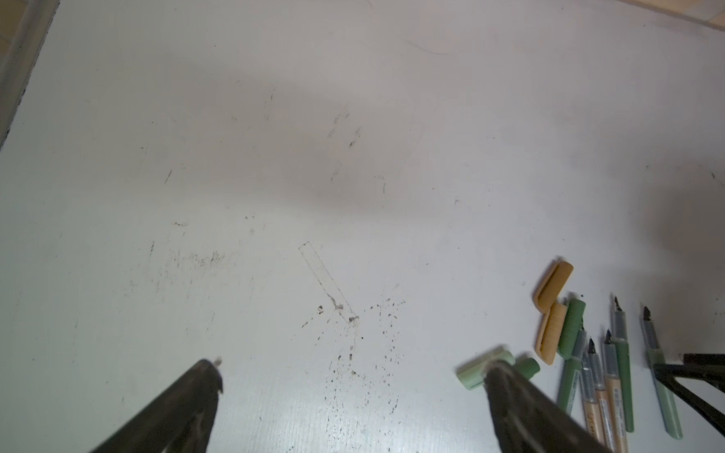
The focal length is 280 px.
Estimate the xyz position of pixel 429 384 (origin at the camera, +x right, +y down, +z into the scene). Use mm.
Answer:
(64, 142, 270)

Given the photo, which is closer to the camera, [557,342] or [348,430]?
[348,430]

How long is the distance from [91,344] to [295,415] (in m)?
0.184

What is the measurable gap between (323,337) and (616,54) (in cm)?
50.1

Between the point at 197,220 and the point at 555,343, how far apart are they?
0.372 metres

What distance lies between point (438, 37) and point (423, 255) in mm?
248

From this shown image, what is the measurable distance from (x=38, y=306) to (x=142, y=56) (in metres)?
0.236

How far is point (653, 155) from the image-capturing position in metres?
0.355

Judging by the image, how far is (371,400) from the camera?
0.852 feet

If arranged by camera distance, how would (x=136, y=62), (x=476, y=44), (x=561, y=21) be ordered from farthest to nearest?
(x=561, y=21) > (x=476, y=44) > (x=136, y=62)

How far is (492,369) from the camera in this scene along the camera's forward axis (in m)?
0.095

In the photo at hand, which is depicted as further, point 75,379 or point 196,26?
point 196,26

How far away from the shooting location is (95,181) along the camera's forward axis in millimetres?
246

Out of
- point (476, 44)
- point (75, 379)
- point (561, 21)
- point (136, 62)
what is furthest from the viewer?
point (561, 21)

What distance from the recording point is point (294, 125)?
28.5 centimetres

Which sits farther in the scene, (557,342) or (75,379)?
(557,342)

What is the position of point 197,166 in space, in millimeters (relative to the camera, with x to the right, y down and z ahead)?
(-162, -56, 263)

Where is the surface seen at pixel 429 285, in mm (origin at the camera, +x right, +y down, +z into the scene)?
(68, 56, 284)

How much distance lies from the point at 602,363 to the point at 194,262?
1.400 ft

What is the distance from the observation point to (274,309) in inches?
10.11

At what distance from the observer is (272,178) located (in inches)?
10.77

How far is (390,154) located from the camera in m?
0.298

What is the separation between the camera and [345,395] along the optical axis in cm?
25.7
